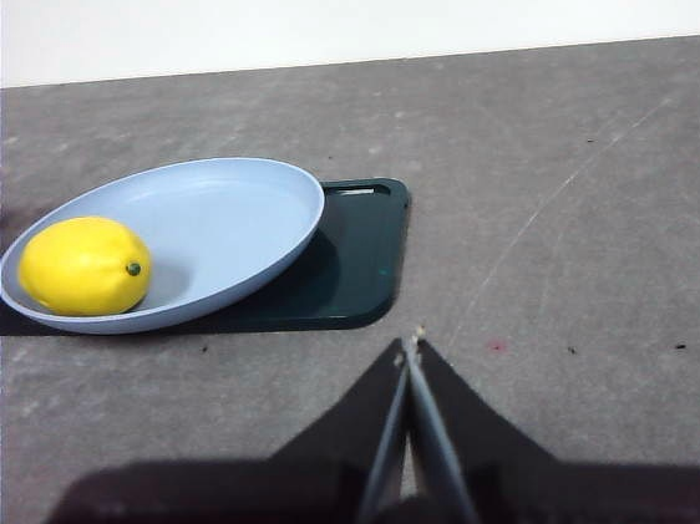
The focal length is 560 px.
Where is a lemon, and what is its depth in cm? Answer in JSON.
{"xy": [84, 266], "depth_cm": 29.3}
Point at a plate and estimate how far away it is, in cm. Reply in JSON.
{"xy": [236, 220], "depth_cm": 40.4}
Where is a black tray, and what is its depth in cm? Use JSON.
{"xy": [355, 258], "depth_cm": 36.2}
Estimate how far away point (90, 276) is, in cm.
29.3
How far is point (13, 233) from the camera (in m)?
0.439
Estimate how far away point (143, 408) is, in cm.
27.9
